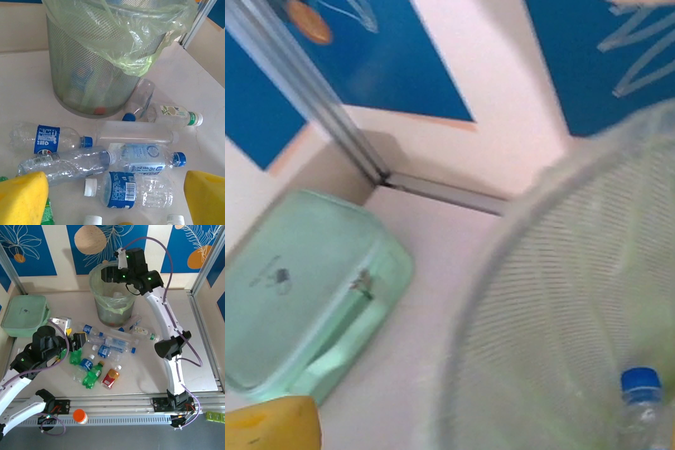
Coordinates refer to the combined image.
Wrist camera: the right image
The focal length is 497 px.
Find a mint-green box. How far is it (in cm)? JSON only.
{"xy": [291, 289], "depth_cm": 58.8}
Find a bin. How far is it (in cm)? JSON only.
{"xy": [504, 322], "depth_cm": 24.8}
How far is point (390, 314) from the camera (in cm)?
62.4
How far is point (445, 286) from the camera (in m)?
0.619
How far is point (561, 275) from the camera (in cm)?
27.6
